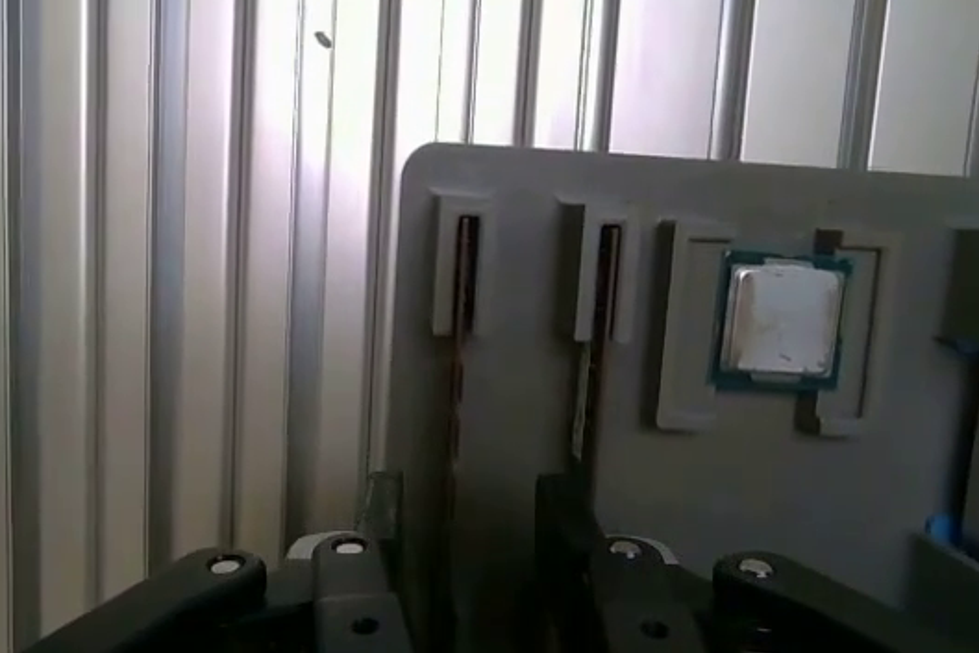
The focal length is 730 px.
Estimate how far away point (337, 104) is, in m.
0.204
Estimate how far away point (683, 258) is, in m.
0.196
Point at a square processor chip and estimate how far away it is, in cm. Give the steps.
Location: (780, 300)
Endpoints: (775, 387), (788, 258)
Size in the image = sqrt((788 - 775)^2 + (387 - 258)^2) = 130 px
Actual size ≈ 3.6 cm
Distance from the camera = focal length * actual size / size in the image = 730 * 3.6 / 130 = 20.2 cm
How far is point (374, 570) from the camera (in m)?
0.105
